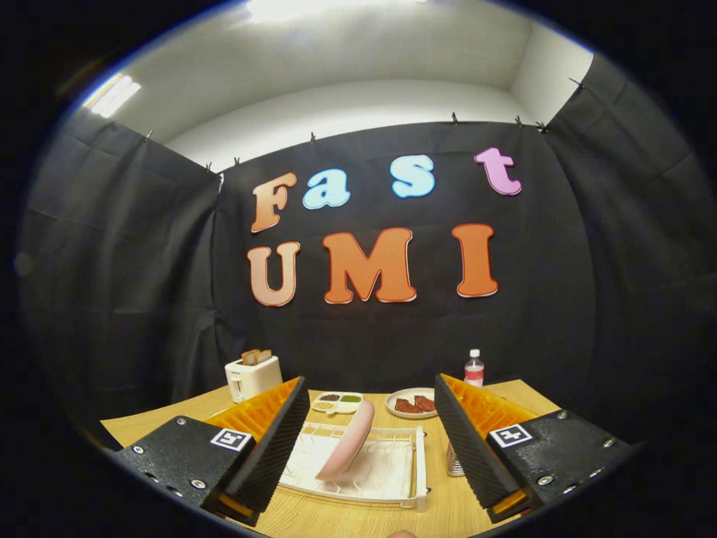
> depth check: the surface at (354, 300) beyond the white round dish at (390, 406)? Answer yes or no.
yes
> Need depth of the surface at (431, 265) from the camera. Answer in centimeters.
Looking through the camera, the surface at (431, 265) is about 84.1 cm away.
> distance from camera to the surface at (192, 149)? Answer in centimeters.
Seen from the camera, the surface at (192, 149) lies at a depth of 181.6 cm.
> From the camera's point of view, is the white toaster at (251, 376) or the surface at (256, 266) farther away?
Of the surface at (256, 266) and the white toaster at (251, 376), the more remote from the camera is the surface at (256, 266).
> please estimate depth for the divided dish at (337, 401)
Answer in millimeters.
From the viewpoint of this photo, the divided dish at (337, 401) is 647 mm away.
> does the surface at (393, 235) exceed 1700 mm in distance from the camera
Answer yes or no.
no
